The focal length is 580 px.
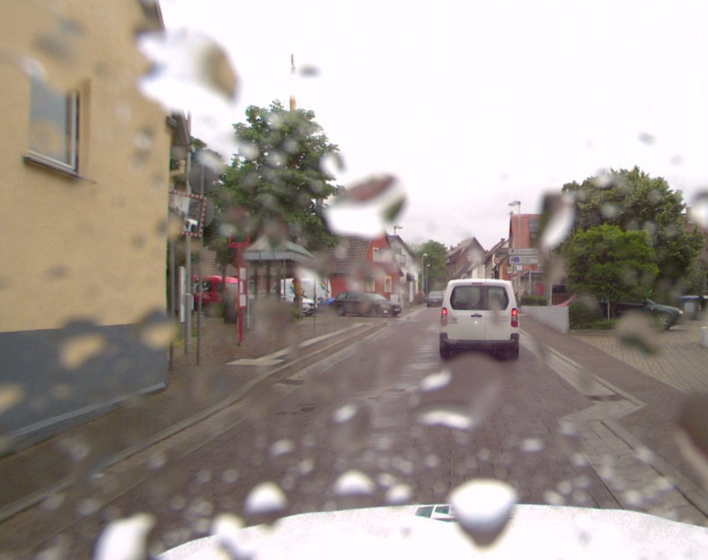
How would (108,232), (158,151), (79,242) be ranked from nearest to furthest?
1. (79,242)
2. (108,232)
3. (158,151)

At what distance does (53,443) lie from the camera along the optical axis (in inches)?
255

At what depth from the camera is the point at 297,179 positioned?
2347cm

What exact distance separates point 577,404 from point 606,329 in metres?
12.3

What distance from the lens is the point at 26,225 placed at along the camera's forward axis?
6288mm

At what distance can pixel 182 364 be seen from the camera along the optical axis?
38.5 ft

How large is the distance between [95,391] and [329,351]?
7.61 metres

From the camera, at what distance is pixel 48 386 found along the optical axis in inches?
261

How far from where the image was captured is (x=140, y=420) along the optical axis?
746 cm

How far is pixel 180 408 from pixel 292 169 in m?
17.9

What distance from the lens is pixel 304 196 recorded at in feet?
77.7

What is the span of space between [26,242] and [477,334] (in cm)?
834

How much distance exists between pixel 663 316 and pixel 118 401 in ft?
59.9

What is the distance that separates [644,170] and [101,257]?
111 feet

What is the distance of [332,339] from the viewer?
16.7 metres

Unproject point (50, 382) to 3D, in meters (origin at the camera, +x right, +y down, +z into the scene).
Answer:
(-3.05, 1.05, 6.71)

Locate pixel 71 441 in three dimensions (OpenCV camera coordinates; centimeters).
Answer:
(-279, 163, 656)

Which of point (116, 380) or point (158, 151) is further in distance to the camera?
point (158, 151)

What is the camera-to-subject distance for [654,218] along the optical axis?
3391cm

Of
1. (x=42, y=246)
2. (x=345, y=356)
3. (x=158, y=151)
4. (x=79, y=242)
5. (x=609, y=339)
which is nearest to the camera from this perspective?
(x=42, y=246)

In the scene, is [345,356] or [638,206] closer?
[345,356]

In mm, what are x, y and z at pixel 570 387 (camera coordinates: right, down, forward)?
(3409, 1662, 8631)

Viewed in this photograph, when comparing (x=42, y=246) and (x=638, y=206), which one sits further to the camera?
(x=638, y=206)
